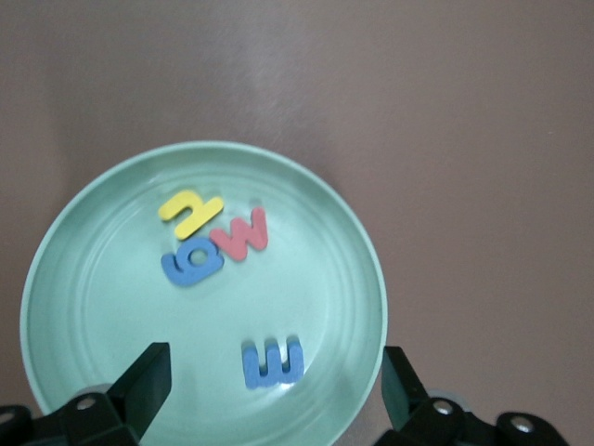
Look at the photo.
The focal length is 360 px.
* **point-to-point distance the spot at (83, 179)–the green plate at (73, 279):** 5.9 centimeters.
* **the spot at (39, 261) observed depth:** 18.7 centimeters.
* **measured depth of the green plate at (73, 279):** 20.4 centimeters.
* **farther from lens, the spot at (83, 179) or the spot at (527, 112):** The spot at (527, 112).
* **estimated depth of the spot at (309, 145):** 23.0 centimeters.
